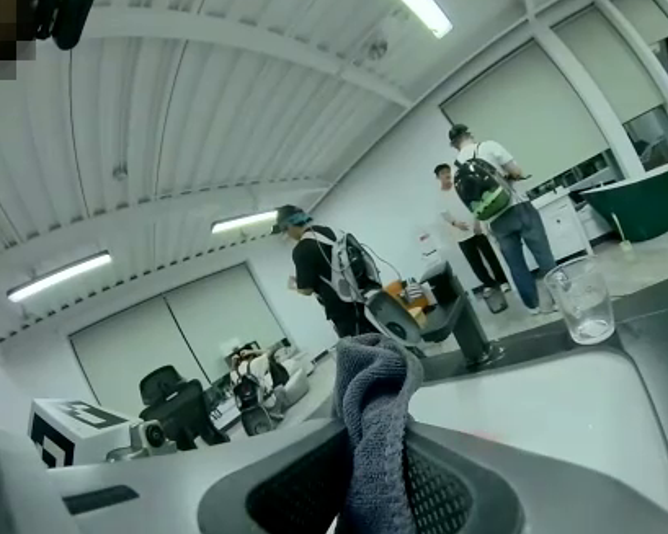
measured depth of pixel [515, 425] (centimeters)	19.6
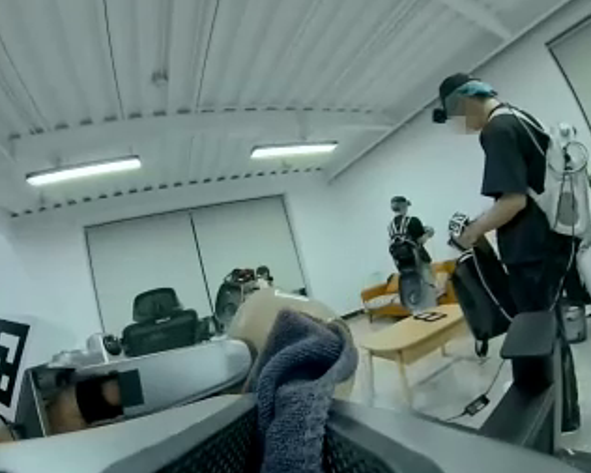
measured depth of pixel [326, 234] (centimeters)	509.9
